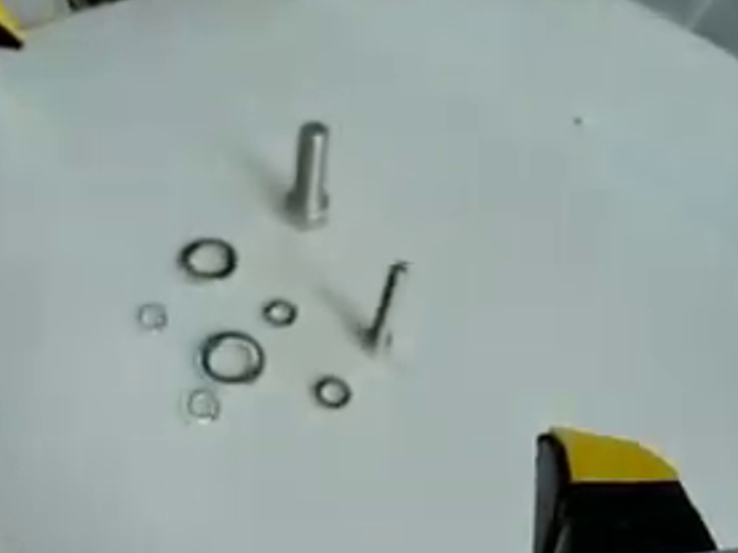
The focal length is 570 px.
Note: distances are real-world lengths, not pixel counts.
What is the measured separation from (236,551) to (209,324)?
0.414 feet

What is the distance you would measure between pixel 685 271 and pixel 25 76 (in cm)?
60.5

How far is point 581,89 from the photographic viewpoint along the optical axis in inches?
22.84

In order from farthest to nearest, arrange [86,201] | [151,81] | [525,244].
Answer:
[151,81] → [525,244] → [86,201]

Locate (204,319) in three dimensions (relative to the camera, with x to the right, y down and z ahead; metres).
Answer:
(-0.088, 0.024, 0.300)

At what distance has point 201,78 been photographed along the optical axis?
47.6cm

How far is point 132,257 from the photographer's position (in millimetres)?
320

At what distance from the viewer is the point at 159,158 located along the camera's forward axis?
1.269 ft

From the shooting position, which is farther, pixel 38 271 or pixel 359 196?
pixel 359 196

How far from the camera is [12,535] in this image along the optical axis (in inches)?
7.74

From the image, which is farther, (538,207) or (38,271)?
(538,207)

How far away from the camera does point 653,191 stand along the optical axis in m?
0.464

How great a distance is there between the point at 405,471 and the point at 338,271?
0.131 meters

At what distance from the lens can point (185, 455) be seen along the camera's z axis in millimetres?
245

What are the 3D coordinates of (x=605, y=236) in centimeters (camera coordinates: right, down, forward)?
(18.2, -2.4, 40.7)

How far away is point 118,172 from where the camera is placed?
0.369 metres

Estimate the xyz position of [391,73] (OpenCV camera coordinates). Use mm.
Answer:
(27, -195, 530)

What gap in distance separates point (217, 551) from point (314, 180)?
21.9 centimetres

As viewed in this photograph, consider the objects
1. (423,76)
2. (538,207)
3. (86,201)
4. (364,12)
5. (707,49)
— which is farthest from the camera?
(707,49)

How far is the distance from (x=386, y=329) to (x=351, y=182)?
140mm

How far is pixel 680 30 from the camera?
84.9 cm

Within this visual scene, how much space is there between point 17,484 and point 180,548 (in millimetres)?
82

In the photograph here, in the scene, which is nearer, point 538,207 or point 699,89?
point 538,207
